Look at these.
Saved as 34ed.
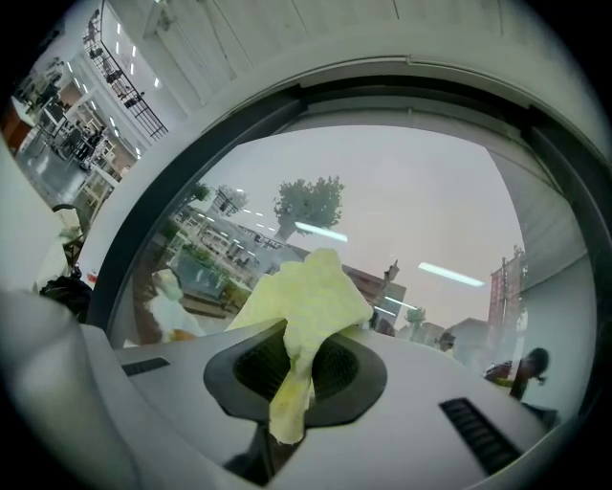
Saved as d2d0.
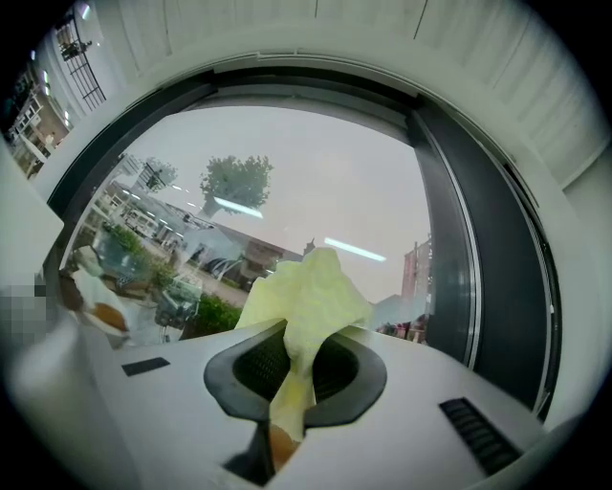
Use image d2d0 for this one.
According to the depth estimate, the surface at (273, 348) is 7.4 centimeters from the camera.
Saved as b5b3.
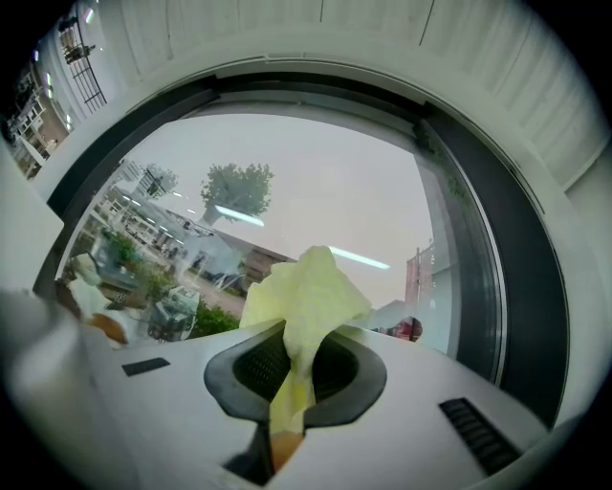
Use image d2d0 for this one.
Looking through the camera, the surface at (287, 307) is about 9.5 centimeters away.
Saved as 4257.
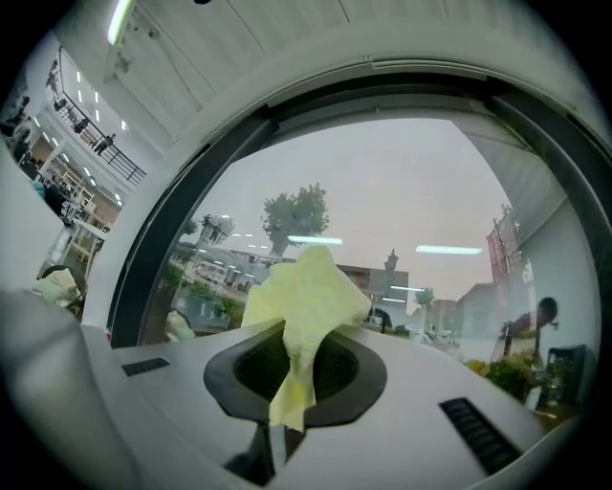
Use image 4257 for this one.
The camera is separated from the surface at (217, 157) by 65.9 centimeters.
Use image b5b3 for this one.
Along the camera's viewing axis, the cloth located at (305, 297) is 8.3 centimeters out.
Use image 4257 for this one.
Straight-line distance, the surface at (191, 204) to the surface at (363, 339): 80.6 centimeters.
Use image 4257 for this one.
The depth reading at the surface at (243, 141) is 78.4 centimeters.
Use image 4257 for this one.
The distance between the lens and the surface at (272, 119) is 92.7 centimeters.
